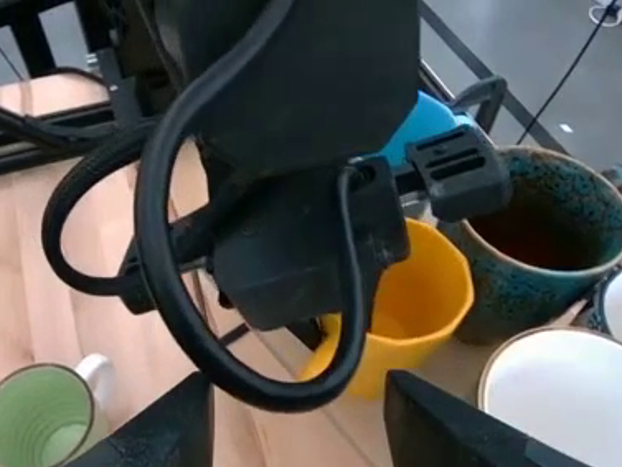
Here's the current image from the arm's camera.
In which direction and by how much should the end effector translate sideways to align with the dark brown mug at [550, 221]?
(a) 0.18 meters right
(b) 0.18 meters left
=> a
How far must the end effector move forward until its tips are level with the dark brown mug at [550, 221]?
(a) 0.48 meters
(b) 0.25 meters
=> b
